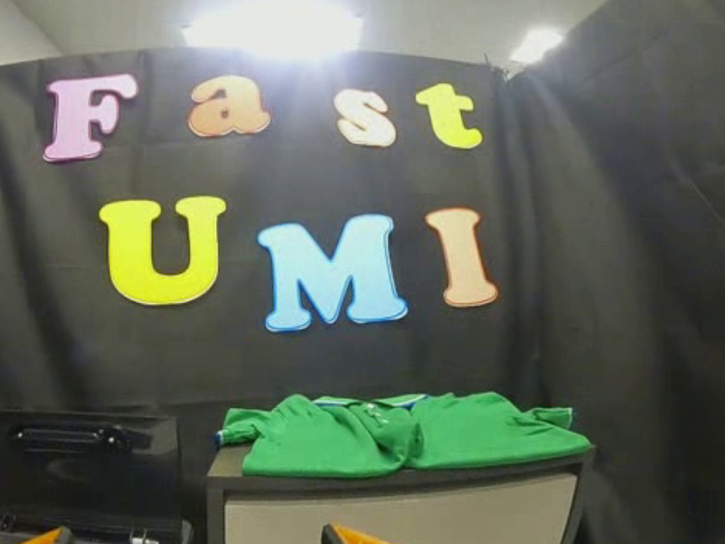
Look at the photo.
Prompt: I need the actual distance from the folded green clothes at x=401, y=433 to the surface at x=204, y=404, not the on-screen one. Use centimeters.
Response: 81

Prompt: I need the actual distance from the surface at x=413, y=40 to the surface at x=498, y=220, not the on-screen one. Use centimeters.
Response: 229

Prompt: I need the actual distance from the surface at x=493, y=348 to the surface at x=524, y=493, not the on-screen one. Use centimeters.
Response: 90

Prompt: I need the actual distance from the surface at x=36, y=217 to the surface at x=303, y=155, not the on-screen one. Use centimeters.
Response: 73

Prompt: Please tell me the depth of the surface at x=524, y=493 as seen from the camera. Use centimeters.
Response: 42

